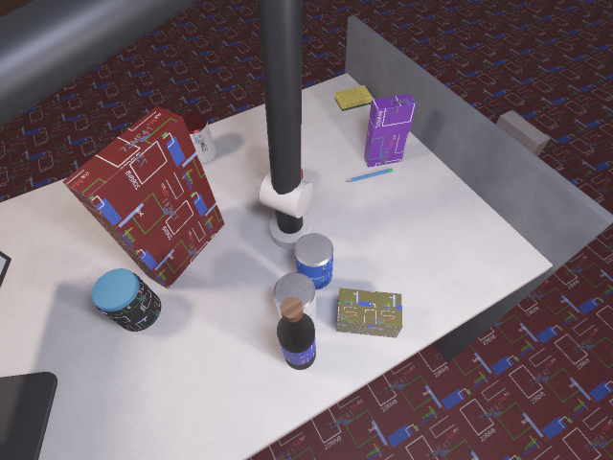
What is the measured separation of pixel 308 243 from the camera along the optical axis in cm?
68.3

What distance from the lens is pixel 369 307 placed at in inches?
25.86

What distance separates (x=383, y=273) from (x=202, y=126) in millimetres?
550

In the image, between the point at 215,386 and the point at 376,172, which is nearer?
the point at 215,386

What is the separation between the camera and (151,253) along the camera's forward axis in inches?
26.32

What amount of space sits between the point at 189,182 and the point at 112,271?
0.212m

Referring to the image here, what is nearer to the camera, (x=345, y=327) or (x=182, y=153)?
(x=182, y=153)

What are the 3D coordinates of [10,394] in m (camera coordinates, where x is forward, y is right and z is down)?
(0.649, -0.531, 0.294)

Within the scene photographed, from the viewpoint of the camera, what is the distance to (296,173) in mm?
650

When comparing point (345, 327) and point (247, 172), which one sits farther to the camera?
point (247, 172)

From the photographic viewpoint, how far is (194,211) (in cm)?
72.8

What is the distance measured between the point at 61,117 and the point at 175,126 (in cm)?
229.3

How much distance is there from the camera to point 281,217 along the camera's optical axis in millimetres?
740

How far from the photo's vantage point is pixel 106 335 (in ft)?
2.335

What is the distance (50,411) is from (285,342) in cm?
45.5

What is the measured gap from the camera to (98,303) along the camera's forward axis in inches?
24.53

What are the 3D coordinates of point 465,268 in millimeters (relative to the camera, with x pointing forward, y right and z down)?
(764, 336, 82)

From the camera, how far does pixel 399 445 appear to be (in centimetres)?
127.3

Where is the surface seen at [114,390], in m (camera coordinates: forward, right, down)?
(0.655, -0.347, 0.290)

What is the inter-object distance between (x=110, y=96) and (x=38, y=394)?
2.318 m

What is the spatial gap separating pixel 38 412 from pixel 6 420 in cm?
5.4
